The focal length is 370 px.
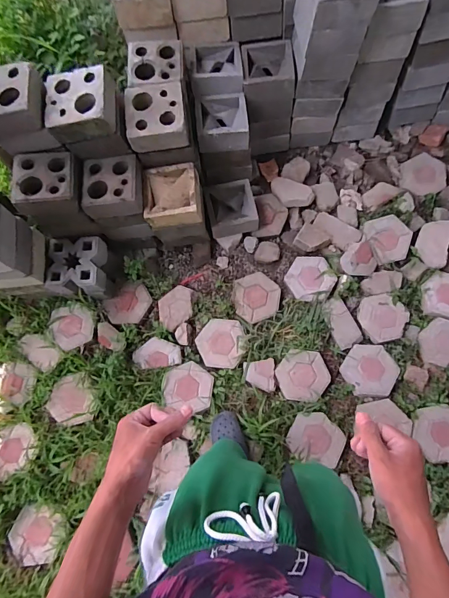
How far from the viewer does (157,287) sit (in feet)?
5.245

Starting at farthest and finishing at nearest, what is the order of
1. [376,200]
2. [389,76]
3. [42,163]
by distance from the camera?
[376,200] → [389,76] → [42,163]

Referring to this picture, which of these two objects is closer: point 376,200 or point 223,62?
point 223,62

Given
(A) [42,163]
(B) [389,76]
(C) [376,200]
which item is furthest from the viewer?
(C) [376,200]

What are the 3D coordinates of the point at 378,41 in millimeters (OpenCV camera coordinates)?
(538, -899, 1273)

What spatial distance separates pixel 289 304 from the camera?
1.515 m

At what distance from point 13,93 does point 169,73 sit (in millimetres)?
515

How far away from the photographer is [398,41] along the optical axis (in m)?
1.289

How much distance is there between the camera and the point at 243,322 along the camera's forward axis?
4.957 ft

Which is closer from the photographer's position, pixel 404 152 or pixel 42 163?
pixel 42 163

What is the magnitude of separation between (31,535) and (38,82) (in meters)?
1.510

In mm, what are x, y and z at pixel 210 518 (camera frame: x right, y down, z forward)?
(-17, 275, 460)

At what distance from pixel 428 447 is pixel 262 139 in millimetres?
1417

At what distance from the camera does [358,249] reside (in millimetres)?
1544

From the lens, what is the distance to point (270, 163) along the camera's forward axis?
1.731 metres

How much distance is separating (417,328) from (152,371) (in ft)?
3.594

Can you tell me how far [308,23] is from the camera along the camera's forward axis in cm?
117.3

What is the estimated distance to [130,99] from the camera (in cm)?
126.5

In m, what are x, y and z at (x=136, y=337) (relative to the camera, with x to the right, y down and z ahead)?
(-0.362, 0.162, 1.531)

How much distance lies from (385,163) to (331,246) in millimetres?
504

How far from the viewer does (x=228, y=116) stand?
1.462m

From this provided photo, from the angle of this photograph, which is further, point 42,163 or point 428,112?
point 428,112

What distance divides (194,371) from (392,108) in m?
1.429
